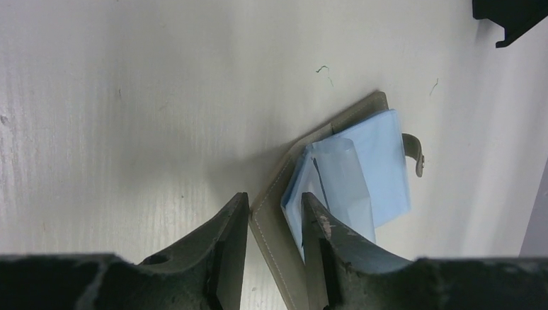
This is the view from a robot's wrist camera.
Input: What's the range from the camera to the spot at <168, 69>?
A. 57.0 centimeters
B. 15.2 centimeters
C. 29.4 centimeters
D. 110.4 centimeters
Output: B. 15.2 centimeters
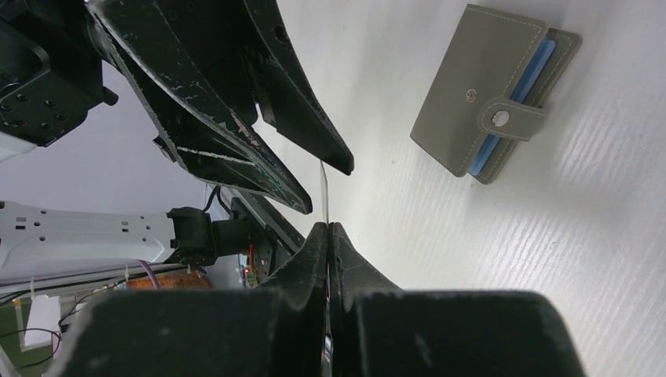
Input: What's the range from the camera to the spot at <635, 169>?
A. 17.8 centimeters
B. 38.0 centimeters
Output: A. 17.8 centimeters
